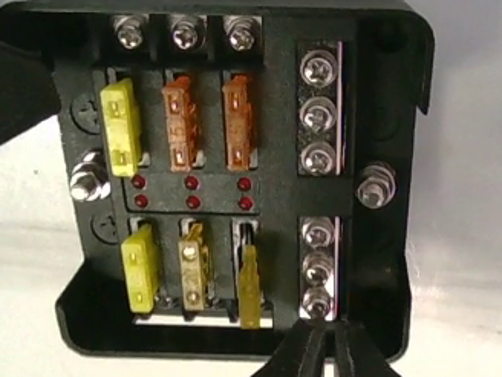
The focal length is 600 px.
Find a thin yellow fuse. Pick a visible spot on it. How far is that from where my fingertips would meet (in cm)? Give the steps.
Where the fingertips would meet: at (316, 333), depth: about 14.9 cm
Thin yellow fuse: at (123, 118), depth: about 12.7 cm
Ahead = object depth - fingertip depth = 12.7 - 14.9 = -2.2 cm
Right of the fingertips: about -4.0 cm
Down from the fingertips: about -4.8 cm
Straight-line distance = sqrt(ahead^2 + right^2 + down^2) = sqrt((-2.2)^2 + (-4.0)^2 + (-4.8)^2) = 6.6 cm
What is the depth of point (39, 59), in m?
0.118
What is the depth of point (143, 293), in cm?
14.6
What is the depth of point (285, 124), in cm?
13.4
